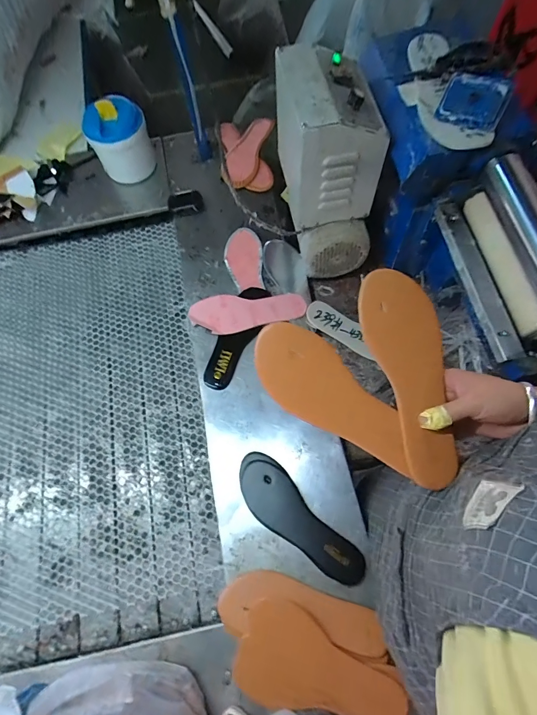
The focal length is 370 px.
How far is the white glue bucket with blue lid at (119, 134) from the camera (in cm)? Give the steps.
Edges: (106, 97), (135, 184)
Physical span ≈ 21.4 cm
Span in pixels = √((135 − 106)² + (184 − 97)²) = 92 px
Distance = focal length × physical span / span in pixels = 370 × 21.4 / 92 = 86.1 cm
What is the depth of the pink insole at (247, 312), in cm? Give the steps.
Edges: (188, 314), (305, 313)
Physical span ≈ 24.6 cm
Span in pixels = √((305 − 188)² + (314 − 313)²) = 117 px
Distance = focal length × physical span / span in pixels = 370 × 24.6 / 117 = 77.8 cm
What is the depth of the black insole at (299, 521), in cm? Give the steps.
Edges: (241, 462), (356, 586)
Physical span ≈ 28.0 cm
Span in pixels = √((356 − 241)² + (586 − 462)²) = 169 px
Distance = focal length × physical span / span in pixels = 370 × 28.0 / 169 = 61.3 cm
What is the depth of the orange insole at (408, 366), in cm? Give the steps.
Edges: (377, 269), (448, 485)
Physical span ≈ 25.0 cm
Span in pixels = √((448 − 377)² + (485 − 269)²) = 227 px
Distance = focal length × physical span / span in pixels = 370 × 25.0 / 227 = 40.7 cm
